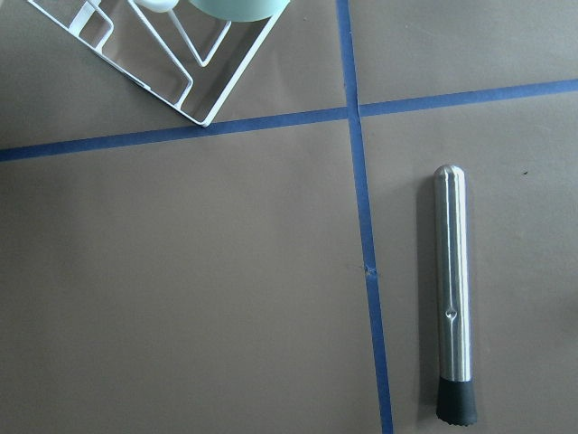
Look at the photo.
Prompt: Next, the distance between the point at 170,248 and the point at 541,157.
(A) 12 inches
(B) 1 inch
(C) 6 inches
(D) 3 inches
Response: A

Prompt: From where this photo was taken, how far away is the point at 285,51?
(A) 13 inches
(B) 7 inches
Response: A

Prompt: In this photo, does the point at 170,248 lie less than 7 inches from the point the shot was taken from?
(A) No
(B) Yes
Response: A

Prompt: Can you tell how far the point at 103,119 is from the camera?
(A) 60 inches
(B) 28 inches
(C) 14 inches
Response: C

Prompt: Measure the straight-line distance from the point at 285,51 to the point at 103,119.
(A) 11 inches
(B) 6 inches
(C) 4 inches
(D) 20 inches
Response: B

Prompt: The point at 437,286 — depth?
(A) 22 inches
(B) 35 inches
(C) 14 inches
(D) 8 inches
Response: C

